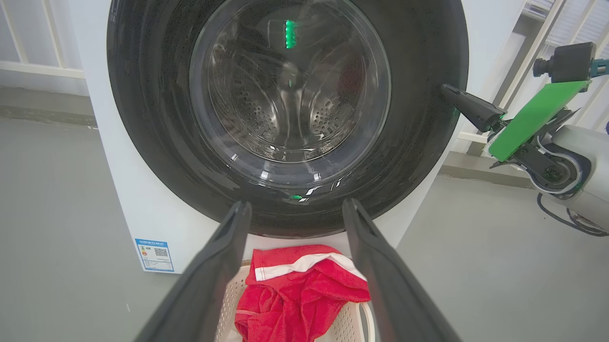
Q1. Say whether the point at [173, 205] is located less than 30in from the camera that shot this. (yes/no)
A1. yes

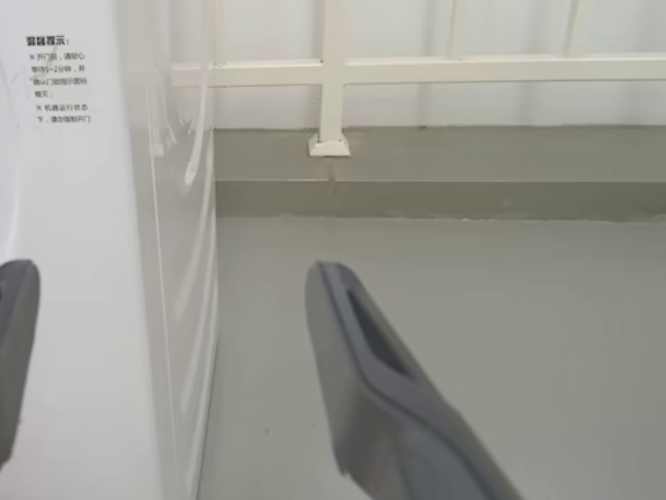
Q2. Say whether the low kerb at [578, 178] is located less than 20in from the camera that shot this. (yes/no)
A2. no

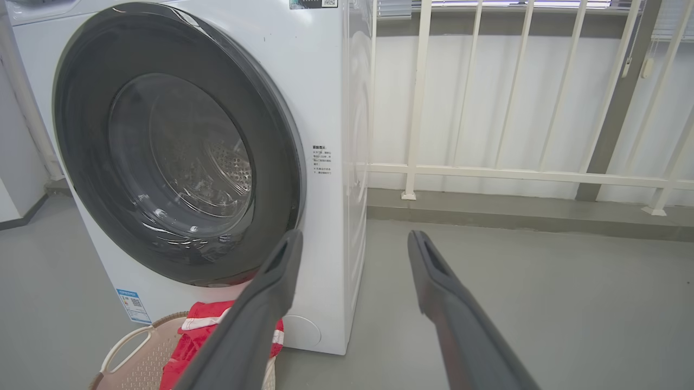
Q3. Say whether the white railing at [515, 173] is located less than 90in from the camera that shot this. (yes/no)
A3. yes

